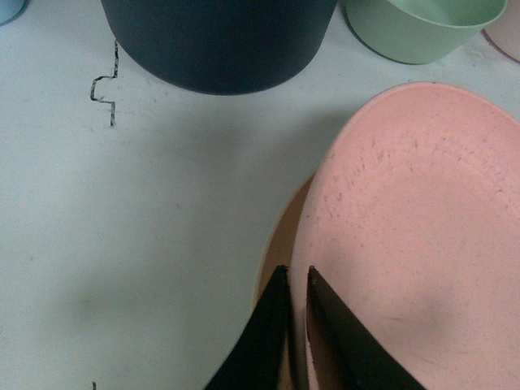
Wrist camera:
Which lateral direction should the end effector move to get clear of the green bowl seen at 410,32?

left

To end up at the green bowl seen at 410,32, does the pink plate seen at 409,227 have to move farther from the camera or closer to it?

farther

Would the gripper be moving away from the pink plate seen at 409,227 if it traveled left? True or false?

True.

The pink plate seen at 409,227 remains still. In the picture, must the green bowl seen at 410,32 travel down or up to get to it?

down

